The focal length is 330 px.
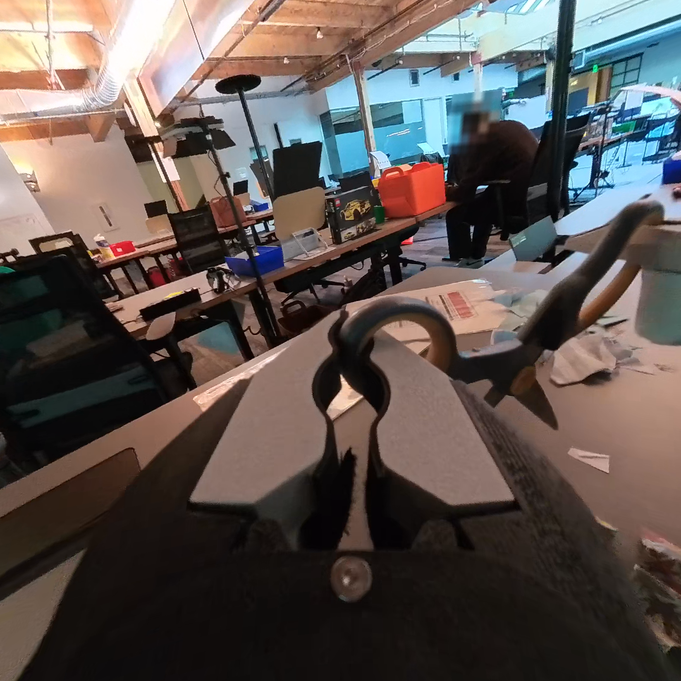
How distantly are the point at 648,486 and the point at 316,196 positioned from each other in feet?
6.366

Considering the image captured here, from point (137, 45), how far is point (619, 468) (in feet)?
17.957

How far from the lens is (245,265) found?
1.765 metres

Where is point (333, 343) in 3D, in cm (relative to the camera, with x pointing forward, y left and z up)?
(11.4, 0.2, -0.1)

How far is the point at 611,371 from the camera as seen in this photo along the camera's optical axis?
1.127 feet

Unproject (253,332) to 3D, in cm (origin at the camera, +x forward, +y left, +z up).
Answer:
(297.8, 75.8, 6.7)

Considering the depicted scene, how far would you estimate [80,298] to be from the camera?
92.5 cm

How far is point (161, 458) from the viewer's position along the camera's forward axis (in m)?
0.074

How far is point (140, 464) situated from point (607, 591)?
45.4 cm

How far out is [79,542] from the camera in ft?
1.028

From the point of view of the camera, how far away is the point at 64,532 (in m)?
0.329

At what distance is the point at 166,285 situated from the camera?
2.052 meters

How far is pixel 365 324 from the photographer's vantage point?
11.4 centimetres

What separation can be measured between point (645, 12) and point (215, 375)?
7.264 m

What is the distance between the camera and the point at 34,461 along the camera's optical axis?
1.105 meters

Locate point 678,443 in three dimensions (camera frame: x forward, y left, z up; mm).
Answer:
(256, -276, -84)

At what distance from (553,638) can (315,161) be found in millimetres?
1986

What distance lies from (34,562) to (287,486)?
0.394m
